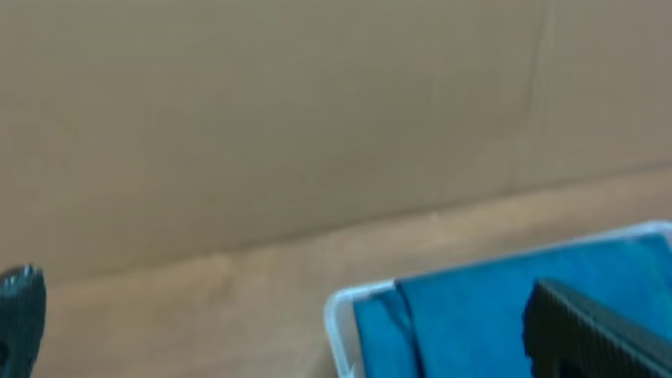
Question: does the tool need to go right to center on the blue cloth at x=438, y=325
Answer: yes

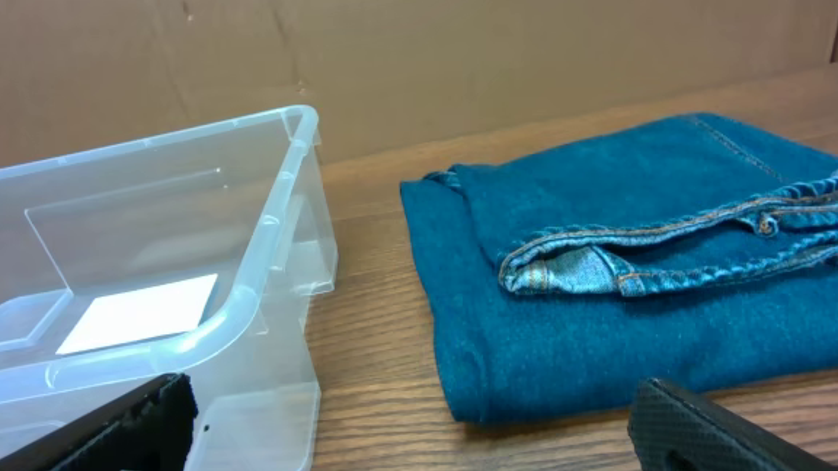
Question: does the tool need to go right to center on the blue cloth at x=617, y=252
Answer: yes

